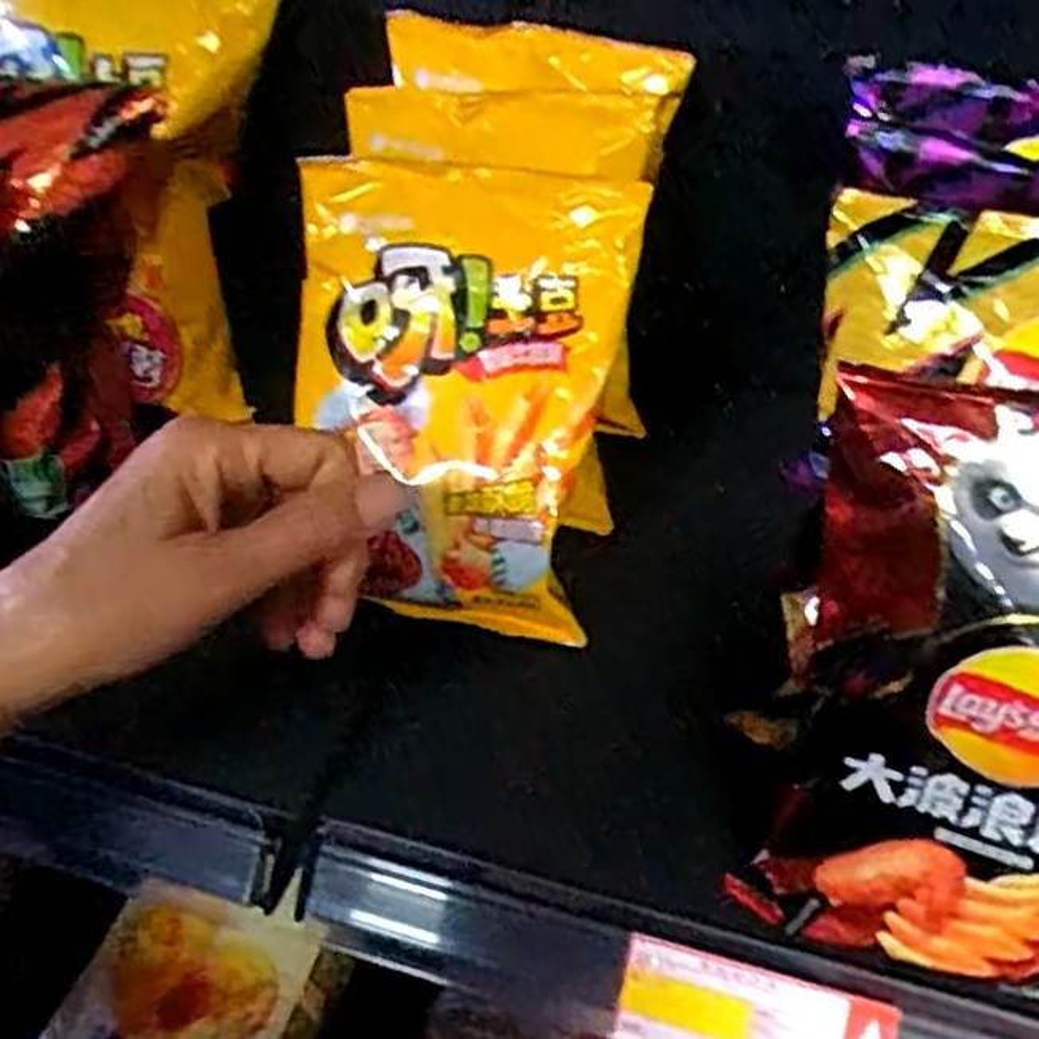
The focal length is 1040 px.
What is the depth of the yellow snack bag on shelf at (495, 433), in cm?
48.1
